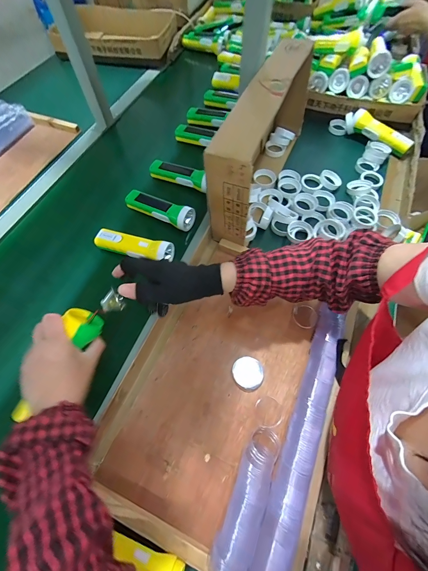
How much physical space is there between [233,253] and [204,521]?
0.442 m

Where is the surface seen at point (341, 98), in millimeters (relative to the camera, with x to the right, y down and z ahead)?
(339, -498, 675)

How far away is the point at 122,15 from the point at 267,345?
4.869ft

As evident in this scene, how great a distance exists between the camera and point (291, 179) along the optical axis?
62.3cm

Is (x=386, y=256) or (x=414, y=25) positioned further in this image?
(x=414, y=25)

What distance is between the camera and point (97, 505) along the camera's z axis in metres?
0.240

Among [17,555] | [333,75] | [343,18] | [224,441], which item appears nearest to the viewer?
[17,555]

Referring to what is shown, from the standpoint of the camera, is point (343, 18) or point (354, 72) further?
point (343, 18)

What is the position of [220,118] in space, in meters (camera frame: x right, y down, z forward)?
(0.019, -0.486, 0.740)

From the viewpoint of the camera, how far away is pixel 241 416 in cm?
41.1

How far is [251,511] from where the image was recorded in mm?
326

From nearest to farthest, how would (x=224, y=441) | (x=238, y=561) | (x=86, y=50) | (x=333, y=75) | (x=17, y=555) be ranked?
(x=17, y=555) → (x=238, y=561) → (x=224, y=441) → (x=86, y=50) → (x=333, y=75)

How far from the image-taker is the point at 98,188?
723 mm

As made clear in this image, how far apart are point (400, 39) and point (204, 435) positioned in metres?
1.327

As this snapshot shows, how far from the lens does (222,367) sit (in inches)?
17.51

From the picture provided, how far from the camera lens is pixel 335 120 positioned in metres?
0.725

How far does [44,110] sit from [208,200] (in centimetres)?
89.7

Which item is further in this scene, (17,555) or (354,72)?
(354,72)

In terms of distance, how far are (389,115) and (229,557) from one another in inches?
37.59

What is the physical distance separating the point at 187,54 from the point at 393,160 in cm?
91.1

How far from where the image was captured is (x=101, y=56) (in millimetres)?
964

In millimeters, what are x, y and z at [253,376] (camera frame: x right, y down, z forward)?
(66, 154, 428)

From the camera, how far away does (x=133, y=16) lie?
1063mm
